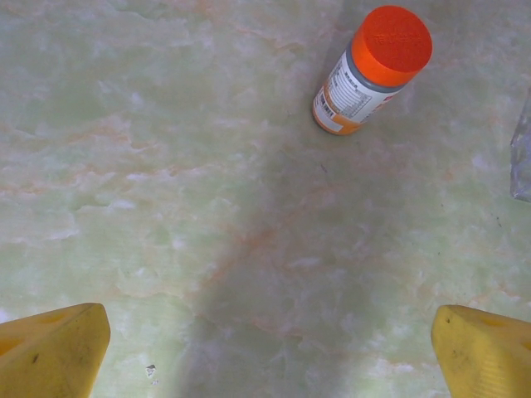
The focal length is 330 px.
What lateral correction lines the TCP up with the bottle @ (390, 49) (cm)? Roughly is fine. Use a full sentence.
Answer: The lateral shift required before the jaws line up with the bottle @ (390, 49) is 8 cm to the right.
After going 7 cm forward, am I still short of the bottle @ (390, 49)?
Answer: Yes
For the tool to point directly at the bottle @ (390, 49), does it move up or down in the camera picture? Use a full sentence.
Answer: Seen from the hand camera, aiming at the bottle @ (390, 49) calls for a shift up.
